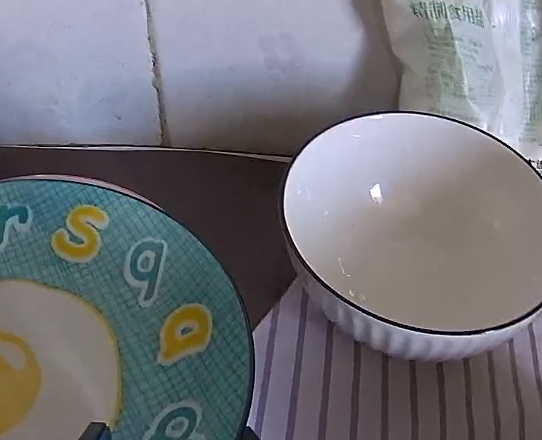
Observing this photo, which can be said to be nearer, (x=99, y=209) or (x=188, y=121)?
(x=99, y=209)

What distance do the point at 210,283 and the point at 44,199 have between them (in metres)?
0.08

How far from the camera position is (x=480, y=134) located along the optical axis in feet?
0.79

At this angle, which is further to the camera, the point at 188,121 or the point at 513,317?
the point at 188,121

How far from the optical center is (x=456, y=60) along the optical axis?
0.787 feet

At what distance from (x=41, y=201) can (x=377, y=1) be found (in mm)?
197

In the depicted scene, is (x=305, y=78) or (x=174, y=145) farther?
(x=174, y=145)

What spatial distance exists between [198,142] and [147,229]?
0.524 feet

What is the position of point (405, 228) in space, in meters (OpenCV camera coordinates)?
(0.062, 0.002, 0.242)

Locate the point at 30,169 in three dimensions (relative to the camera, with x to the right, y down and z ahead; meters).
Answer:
(-0.150, -0.036, 0.317)

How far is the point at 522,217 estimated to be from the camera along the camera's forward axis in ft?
0.72

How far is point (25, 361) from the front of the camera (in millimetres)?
170

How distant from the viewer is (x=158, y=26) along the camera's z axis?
0.29 m

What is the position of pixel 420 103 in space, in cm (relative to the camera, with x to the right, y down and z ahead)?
(7.7, -6.0, 26.3)

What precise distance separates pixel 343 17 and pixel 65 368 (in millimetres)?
223

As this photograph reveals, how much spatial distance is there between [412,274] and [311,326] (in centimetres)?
5.1

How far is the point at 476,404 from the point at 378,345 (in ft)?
0.21

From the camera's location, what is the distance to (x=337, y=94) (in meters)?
0.31

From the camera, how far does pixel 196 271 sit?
17.5 cm

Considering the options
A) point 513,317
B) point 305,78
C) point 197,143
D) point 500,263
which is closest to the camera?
point 513,317

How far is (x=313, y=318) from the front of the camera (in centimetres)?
24.0

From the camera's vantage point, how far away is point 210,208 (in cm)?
29.2

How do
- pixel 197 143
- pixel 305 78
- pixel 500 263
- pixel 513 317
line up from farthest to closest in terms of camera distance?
pixel 197 143, pixel 305 78, pixel 500 263, pixel 513 317
